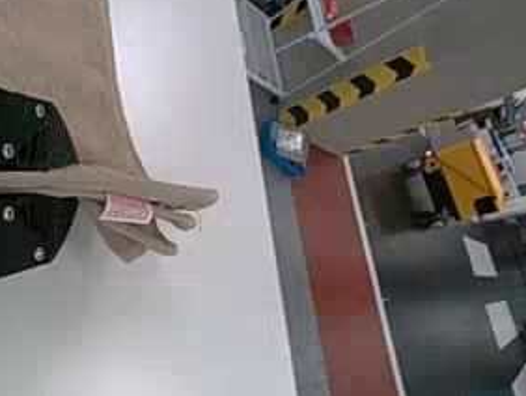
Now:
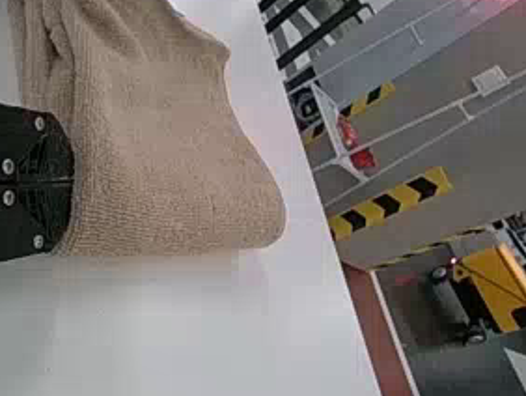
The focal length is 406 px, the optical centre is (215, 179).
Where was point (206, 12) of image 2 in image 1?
out of view
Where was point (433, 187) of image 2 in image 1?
[411, 67]
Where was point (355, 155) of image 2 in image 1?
[334, 30]
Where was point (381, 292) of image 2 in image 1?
[352, 178]
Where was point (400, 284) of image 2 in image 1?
[373, 173]
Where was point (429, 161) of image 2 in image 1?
[411, 39]
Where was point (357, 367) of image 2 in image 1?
[239, 154]
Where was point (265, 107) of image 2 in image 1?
out of view
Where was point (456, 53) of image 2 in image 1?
out of view
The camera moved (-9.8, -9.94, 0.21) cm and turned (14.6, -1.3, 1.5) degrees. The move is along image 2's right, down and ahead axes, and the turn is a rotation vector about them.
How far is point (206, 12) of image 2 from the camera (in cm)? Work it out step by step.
Match in image 1: out of view, so can't triangulate
Depth ≈ 53.3 cm
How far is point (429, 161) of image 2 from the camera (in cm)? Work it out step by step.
Match in image 1: (411, 39)
Lens distortion: small
Corrected for the turn = (411, 39) rotated by (-14.6, 1.3, -1.5) degrees = (409, 142)
Parallax in x = 409 − 429 = -20 px
Pixels from centre = 409 − 215 = 194 px
Depth = (focal length × move right − pixels from centre × move ahead) ÷ parallax = (406 × (-9.8) − 194 × 0.21) ÷ (-20) = (-3978.8 − 40.74) ÷ (-20) = -4019.54 ÷ (-20) = 201.0 cm
